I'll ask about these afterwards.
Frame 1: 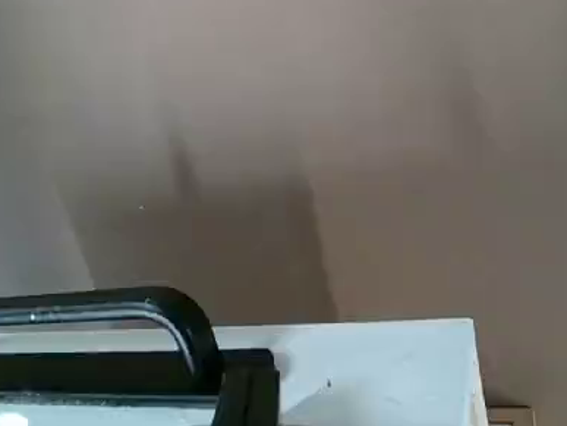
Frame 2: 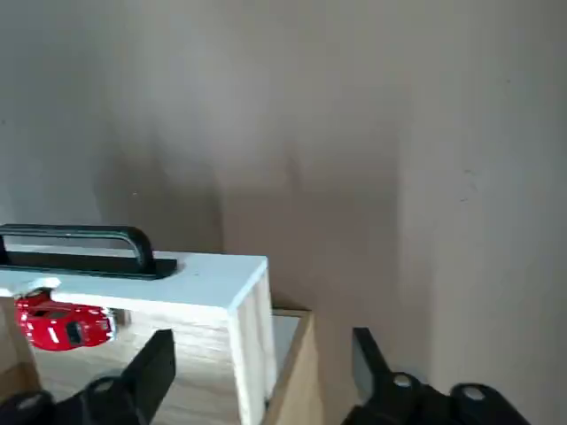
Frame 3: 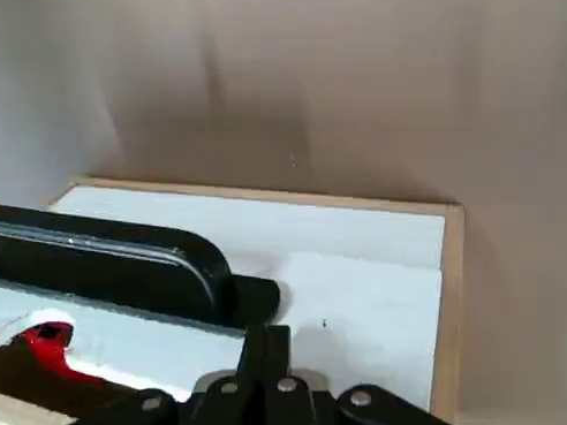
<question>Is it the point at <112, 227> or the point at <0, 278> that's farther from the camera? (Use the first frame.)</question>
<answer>The point at <0, 278>, it's more distant.</answer>
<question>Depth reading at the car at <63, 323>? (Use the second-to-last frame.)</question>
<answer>The depth is 26.1 centimetres.</answer>
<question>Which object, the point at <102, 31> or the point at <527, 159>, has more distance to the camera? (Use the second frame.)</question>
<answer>The point at <102, 31>.</answer>
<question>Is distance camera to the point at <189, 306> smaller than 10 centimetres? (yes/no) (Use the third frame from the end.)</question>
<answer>No</answer>
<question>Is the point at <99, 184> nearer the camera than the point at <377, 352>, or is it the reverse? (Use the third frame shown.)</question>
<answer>Going with the point at <377, 352>.</answer>
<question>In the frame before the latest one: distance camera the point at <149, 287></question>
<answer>I'd say 24.1 centimetres.</answer>
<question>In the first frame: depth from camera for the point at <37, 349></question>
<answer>About 22.9 centimetres.</answer>
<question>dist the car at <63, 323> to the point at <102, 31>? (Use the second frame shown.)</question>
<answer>30.5 centimetres</answer>
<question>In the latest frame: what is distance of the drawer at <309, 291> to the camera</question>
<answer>Close to 23.7 centimetres.</answer>
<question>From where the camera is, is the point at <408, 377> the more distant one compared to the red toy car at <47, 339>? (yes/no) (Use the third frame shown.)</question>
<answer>No</answer>
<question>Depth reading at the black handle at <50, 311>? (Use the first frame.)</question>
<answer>The depth is 19.8 centimetres.</answer>
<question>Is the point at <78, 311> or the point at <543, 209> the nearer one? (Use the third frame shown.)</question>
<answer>The nearer one is the point at <78, 311>.</answer>
